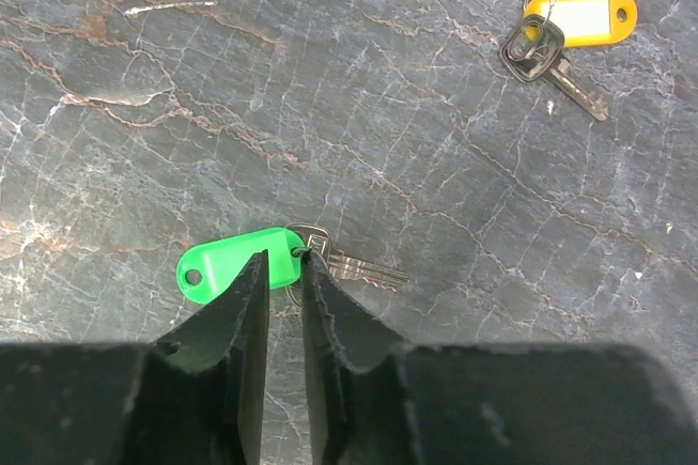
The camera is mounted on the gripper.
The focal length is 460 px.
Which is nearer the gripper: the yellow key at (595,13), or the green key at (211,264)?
Relative to the fingertips, the closer of the yellow key at (595,13) and the green key at (211,264) is the green key.
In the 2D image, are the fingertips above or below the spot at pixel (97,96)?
In the 2D image, the fingertips are below the spot at pixel (97,96).
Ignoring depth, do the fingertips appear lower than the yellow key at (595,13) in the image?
Yes.
